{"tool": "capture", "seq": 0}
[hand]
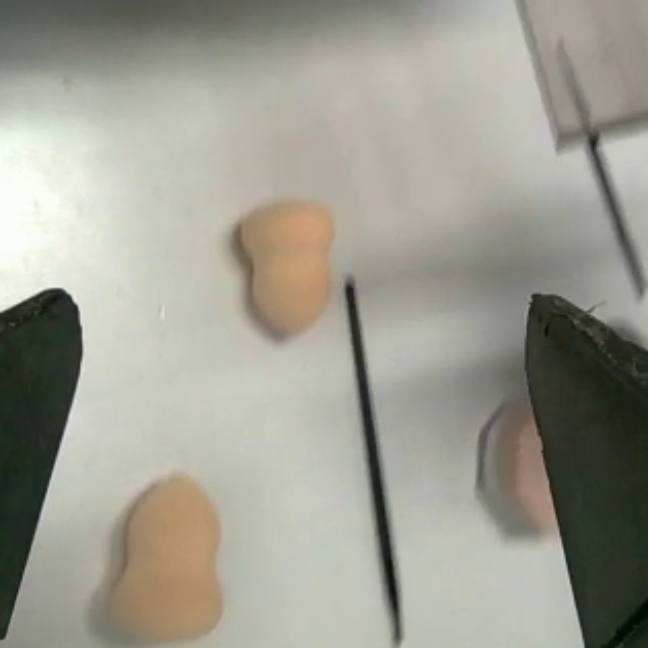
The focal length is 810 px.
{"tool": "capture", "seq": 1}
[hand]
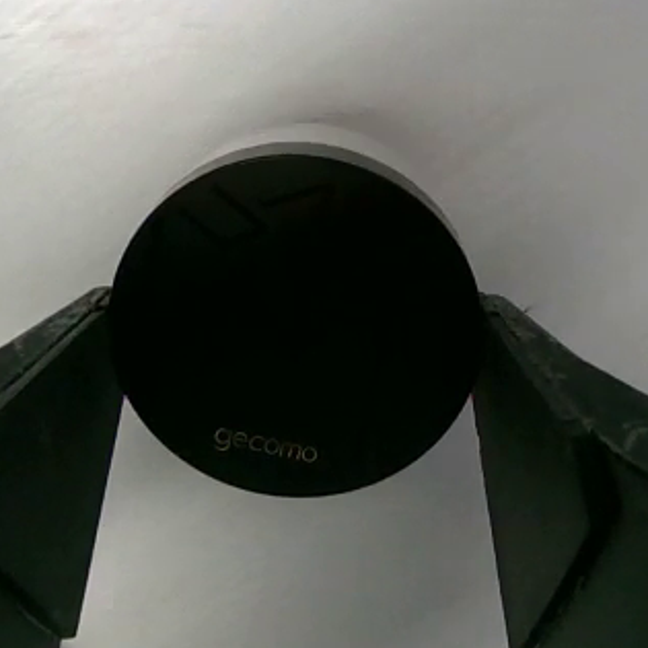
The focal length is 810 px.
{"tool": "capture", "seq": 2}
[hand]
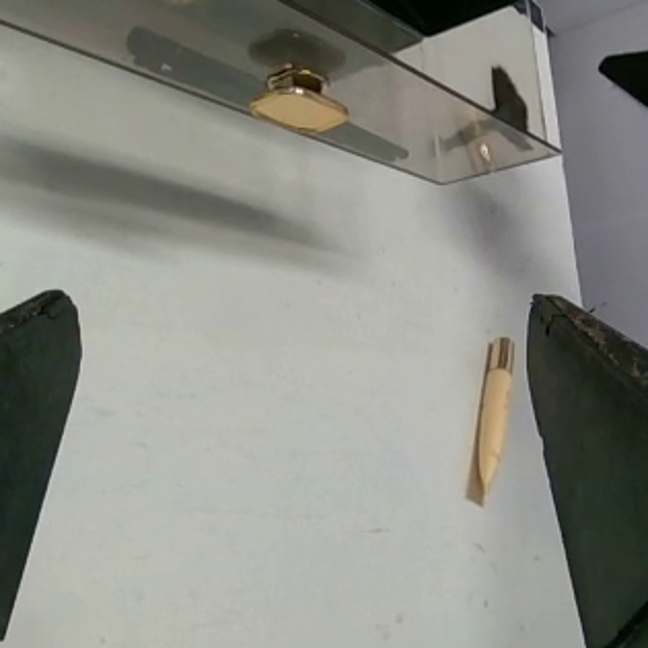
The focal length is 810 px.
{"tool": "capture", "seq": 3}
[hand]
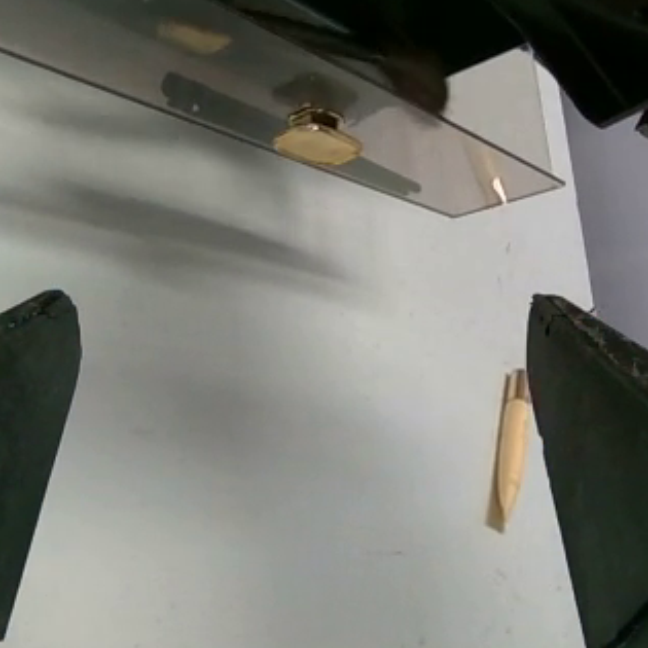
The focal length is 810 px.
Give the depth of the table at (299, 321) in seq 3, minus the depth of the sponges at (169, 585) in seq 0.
206 mm
